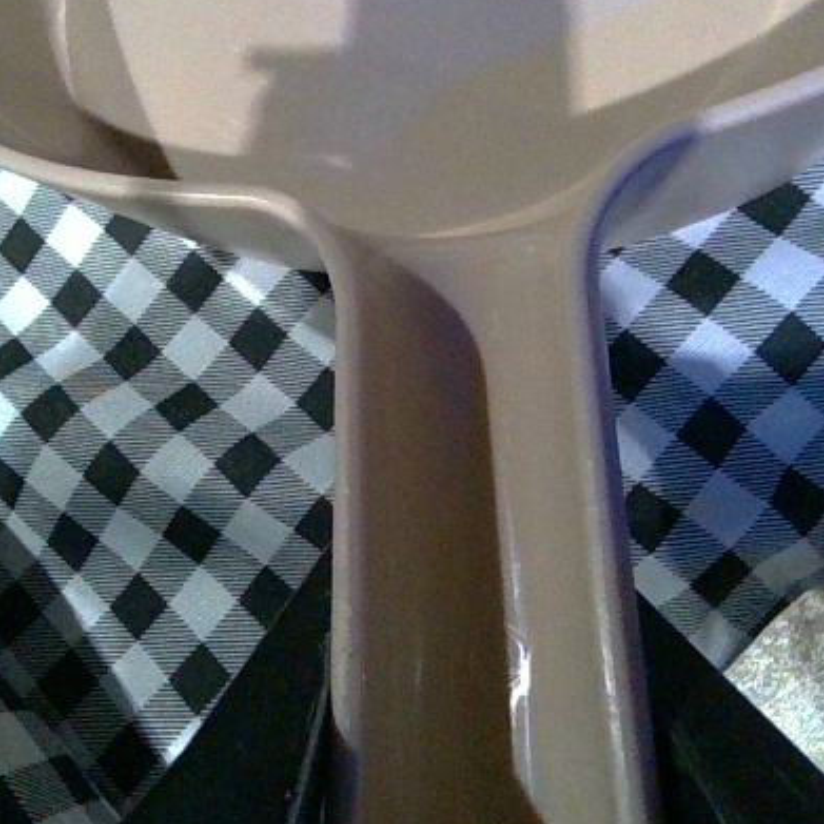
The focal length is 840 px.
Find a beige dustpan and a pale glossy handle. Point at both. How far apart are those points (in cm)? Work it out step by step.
Beige dustpan: at (420, 85), depth ≈ 17.1 cm
Pale glossy handle: at (492, 734), depth ≈ 7.9 cm
Difference across the image ≈ 9.4 cm
Depth difference = 17.1 − 7.9 = 9.2 cm
Distance = √(difference across the image² + depth difference²) = √(9.4² + 9.2²) = 13.2 cm
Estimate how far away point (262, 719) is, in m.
0.071
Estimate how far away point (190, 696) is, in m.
0.165
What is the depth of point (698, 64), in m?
0.156
